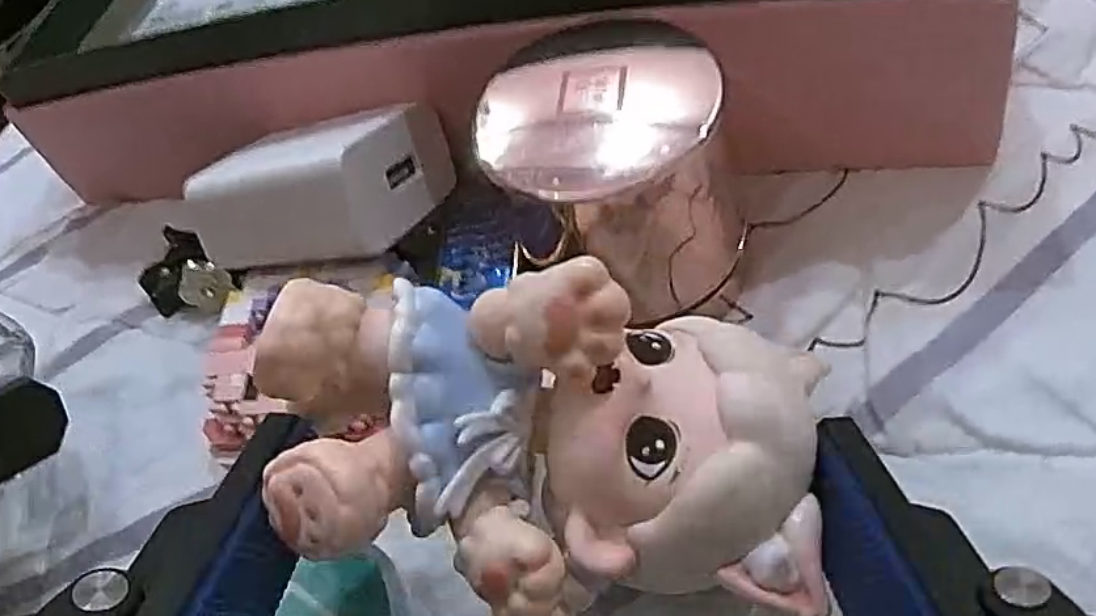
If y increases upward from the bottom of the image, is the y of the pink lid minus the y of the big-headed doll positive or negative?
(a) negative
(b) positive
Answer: b
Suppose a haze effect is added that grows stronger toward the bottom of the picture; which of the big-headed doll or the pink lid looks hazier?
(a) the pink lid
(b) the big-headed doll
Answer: b
